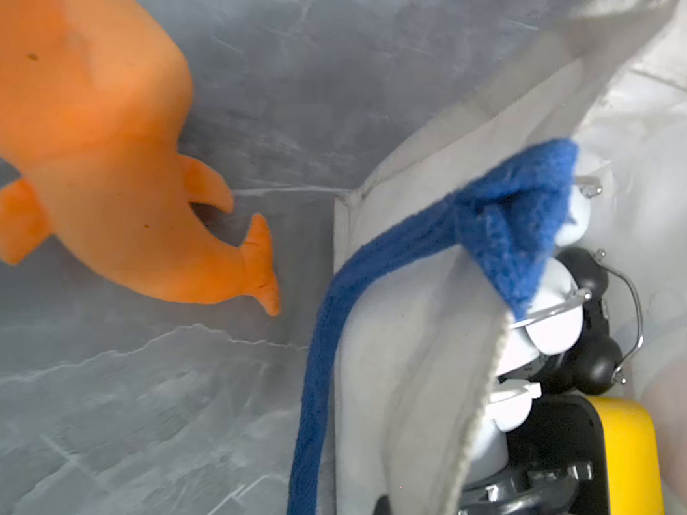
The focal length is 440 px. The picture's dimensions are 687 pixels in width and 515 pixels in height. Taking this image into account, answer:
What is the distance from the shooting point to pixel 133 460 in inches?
11.30

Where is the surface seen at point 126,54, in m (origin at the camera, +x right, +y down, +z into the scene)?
(-0.118, -0.106, 0.270)

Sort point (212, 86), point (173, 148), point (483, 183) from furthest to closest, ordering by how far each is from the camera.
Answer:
point (212, 86), point (173, 148), point (483, 183)

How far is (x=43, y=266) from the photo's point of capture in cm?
31.0

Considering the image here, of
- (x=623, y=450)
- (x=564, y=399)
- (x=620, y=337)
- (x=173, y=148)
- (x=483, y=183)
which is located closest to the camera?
(x=483, y=183)

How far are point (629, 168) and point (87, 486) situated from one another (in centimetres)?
35.9

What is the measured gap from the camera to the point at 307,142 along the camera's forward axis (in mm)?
359

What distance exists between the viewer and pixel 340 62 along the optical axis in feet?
1.259

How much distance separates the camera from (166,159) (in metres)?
0.290

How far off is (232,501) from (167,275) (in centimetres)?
13.8

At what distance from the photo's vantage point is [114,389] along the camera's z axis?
0.296m

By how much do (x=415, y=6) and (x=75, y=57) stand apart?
0.290 m

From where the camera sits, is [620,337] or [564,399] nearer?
[564,399]

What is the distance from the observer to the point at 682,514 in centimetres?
19.9

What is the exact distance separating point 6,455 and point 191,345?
0.107 m

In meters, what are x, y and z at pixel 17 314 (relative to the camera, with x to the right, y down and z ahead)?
(-0.193, 0.033, 0.301)

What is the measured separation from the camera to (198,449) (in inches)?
11.52

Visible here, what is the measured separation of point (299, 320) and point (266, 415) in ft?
0.208

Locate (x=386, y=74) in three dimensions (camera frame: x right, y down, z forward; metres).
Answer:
(0.040, -0.151, 0.387)

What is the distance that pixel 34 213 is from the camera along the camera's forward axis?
0.900 ft

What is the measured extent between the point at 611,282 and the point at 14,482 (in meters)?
0.363

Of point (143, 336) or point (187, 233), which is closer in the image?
point (187, 233)

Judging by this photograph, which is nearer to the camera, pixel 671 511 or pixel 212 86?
pixel 671 511
